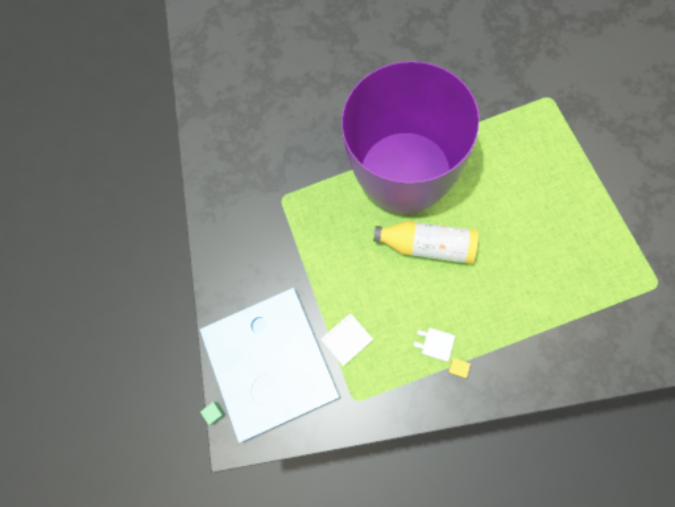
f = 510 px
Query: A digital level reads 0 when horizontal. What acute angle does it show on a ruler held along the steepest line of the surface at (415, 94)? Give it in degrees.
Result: 85
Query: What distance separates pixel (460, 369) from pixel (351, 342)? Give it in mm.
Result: 194
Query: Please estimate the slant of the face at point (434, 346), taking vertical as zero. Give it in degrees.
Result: 90
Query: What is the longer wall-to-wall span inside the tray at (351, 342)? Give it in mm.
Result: 65
